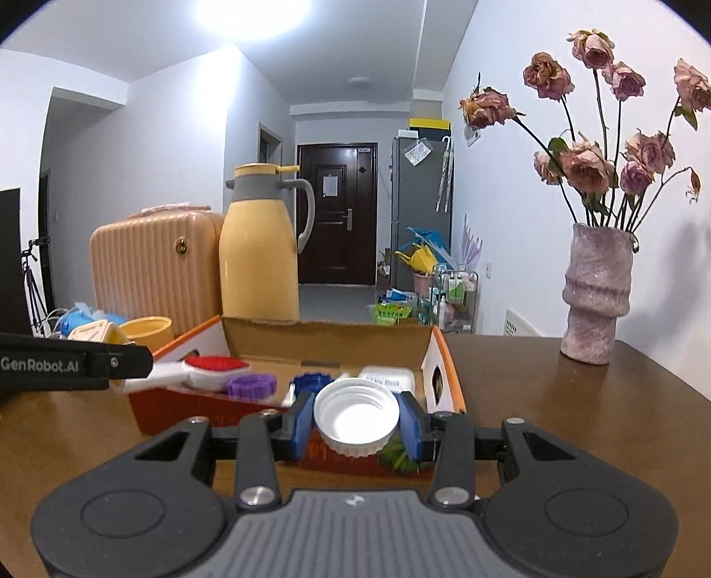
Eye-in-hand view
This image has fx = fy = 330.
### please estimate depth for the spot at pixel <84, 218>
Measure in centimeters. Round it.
roughly 265 centimeters

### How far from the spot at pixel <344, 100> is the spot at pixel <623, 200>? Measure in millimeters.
roughly 4573 millimeters

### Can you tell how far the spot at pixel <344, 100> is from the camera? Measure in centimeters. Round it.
roughly 387 centimeters

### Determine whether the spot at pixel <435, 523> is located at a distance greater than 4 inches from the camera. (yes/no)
no

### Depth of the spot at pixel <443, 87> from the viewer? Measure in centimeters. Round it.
roughly 290 centimeters

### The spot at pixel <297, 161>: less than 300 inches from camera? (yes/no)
yes

